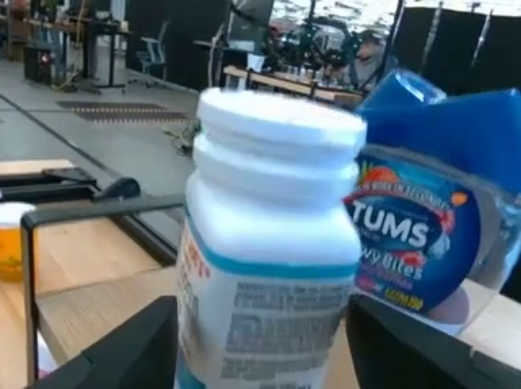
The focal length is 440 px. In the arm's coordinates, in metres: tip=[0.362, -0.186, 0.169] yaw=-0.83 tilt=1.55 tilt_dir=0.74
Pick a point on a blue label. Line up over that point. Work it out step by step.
Blue label: at (265, 272)
Where the gripper would land: (271, 314)
Gap right in the picture ≈ -0.006 m
Gap up in the picture ≈ -0.012 m (measured in the arm's xy plane; from this camera angle, the point appears above the landing spot)
Picture right, in the arm's axes = (cos(yaw), sin(yaw)) = (cos(-0.83), sin(-0.83)) = (0.675, -0.738)
Picture up, in the arm's axes = (-sin(yaw), cos(yaw)) = (0.738, 0.675)
Move = gap right × picture right + gap up × picture up = -0.006 × (0.675, -0.738) + (-0.012) × (0.738, 0.675) = (-0.013, -0.004) m
Target = tip + move = (0.362, -0.186) + (-0.013, -0.004) = (0.349, -0.190) m
Distance to move = √((-0.013)² + (-0.004)²) = 0.014 m
Already lined up (within 0.02 m)? 0.014 < 0.02, so yes
